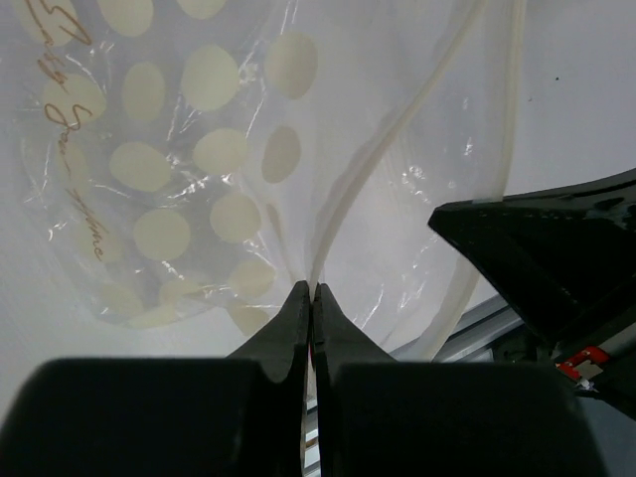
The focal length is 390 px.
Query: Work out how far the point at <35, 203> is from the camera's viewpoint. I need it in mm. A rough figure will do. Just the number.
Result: 253
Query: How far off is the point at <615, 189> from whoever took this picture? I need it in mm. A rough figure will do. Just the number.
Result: 152
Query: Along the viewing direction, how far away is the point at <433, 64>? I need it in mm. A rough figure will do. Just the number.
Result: 325
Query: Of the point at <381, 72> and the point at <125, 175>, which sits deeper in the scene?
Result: point at <381, 72>
